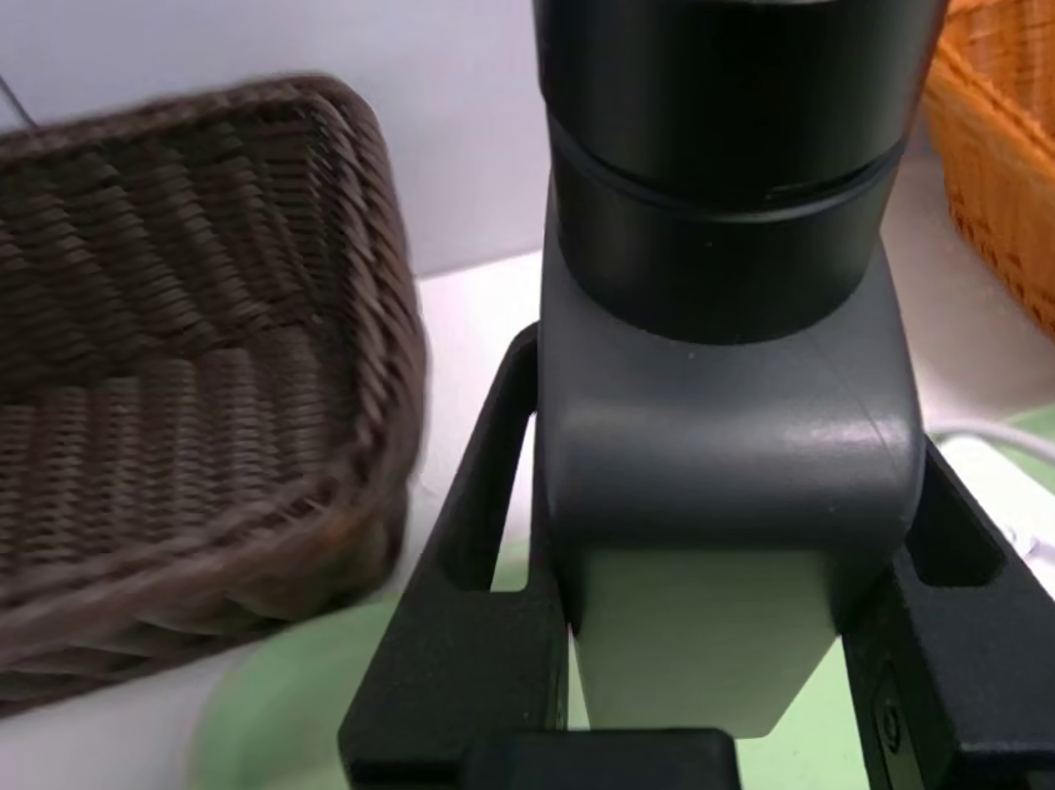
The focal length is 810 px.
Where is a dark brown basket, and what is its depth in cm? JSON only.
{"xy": [126, 330], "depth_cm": 32.5}
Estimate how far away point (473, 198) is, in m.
0.356
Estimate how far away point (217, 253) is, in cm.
31.6
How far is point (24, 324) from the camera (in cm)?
31.1
